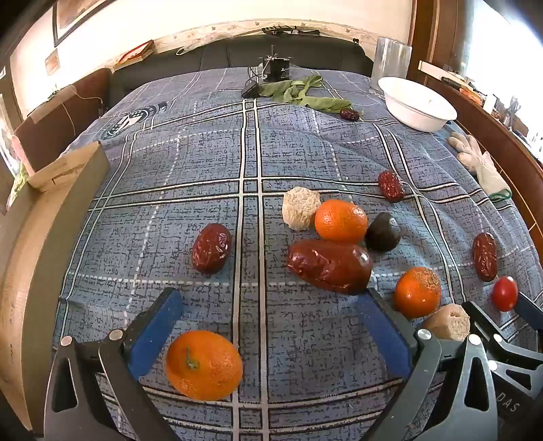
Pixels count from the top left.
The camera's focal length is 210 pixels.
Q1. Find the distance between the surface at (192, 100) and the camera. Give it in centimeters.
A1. Roughly 29.8 cm

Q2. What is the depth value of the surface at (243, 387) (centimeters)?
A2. Roughly 8.1 cm

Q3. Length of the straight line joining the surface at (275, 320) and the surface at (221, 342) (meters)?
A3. Roughly 0.034 m

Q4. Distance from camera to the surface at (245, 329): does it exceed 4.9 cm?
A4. Yes

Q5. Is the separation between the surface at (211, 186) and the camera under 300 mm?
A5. Yes

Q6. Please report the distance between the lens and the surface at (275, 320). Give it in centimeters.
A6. Roughly 10.3 cm

